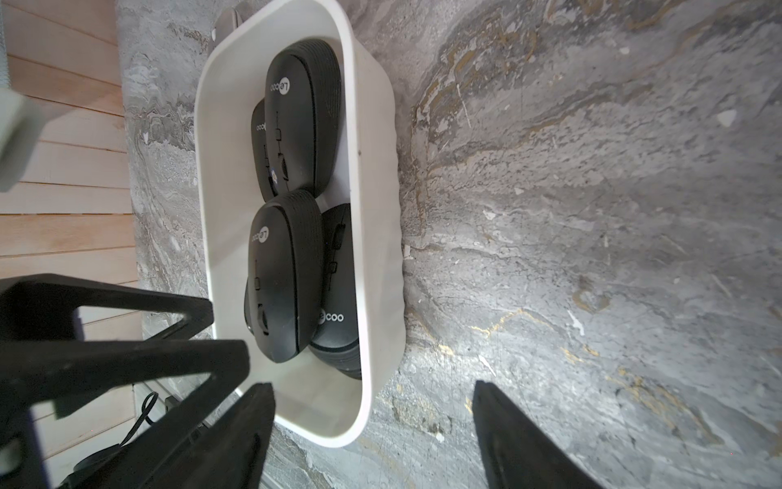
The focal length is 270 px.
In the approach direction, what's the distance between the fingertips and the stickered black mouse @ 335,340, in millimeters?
55 mm.
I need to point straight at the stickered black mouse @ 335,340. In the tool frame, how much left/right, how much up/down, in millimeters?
Left 24 mm, down 31 mm.
